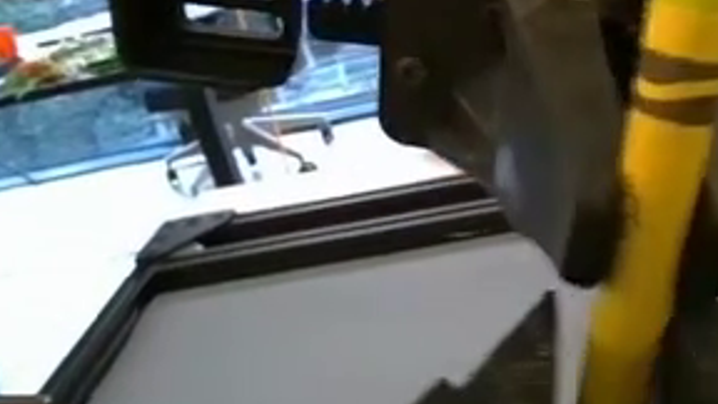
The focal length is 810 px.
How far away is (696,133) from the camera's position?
0.252ft

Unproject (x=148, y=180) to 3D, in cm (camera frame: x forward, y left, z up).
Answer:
(343.1, 81.9, 9.0)

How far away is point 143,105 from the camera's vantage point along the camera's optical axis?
313.3 cm

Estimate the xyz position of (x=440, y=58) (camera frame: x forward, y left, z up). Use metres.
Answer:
(0.142, -0.015, 0.025)

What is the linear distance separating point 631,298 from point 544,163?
21mm

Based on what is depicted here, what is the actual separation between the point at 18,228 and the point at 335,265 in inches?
118.55

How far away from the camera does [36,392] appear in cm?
50.0

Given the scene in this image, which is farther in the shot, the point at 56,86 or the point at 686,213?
the point at 56,86

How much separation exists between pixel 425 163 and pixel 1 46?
5.806 ft

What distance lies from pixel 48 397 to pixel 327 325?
15.7cm

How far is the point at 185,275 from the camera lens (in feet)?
1.983

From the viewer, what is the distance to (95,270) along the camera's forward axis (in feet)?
9.131

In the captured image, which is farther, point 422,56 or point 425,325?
point 425,325

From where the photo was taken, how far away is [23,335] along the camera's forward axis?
2.536 meters

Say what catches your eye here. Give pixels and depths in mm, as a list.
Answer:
- yellow crayon (659, 193): 79 mm

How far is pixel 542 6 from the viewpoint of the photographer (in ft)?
0.360

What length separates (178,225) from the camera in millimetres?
658
